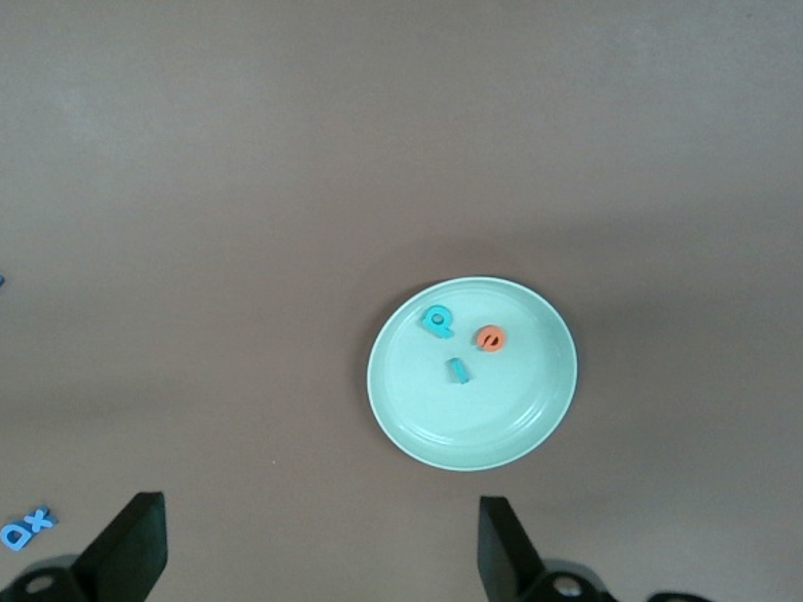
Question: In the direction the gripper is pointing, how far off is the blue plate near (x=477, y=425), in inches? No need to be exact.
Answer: Close to 15 inches.

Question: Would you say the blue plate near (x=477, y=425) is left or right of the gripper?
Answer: It's right for the blue plate near (x=477, y=425).

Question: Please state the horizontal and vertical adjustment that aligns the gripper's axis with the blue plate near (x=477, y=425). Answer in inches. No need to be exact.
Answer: Shift 5 inches right and 4 inches down.

